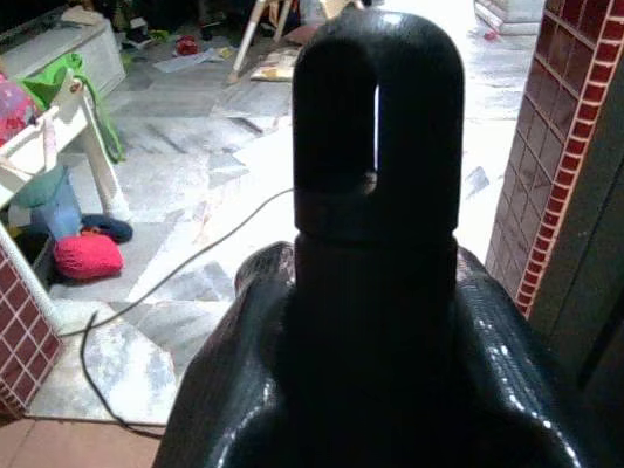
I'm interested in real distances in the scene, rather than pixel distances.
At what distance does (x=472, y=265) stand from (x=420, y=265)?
0.022 m

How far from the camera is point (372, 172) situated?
2.38 inches

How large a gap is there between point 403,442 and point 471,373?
13 millimetres

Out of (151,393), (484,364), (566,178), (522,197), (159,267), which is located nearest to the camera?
(484,364)

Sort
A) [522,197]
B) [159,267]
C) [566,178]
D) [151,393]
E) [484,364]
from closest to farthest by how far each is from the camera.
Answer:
[484,364] → [566,178] → [522,197] → [151,393] → [159,267]

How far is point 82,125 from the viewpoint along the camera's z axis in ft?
3.831

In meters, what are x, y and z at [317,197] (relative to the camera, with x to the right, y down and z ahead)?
(0.001, -0.005, 0.061)

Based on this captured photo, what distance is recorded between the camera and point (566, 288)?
2.023ft

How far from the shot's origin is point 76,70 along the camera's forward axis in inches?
44.94

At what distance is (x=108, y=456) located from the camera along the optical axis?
85.2 cm

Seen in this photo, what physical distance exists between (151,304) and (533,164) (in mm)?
866

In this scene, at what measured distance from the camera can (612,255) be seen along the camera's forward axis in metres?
0.576

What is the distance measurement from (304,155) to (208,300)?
42.64 inches

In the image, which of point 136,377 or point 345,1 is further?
point 345,1

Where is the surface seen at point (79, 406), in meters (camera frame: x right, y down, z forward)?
(-0.454, 0.337, 0.923)

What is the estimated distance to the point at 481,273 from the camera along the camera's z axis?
0.246 feet

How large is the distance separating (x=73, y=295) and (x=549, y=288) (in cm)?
103.8

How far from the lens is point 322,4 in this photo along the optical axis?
180.2 centimetres

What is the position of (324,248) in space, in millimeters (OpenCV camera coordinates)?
(2, 2, 61)

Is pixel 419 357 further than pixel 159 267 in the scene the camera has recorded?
No

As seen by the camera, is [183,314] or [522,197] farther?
[183,314]

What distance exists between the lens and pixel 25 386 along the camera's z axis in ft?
3.023

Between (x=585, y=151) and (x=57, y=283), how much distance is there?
1.164m
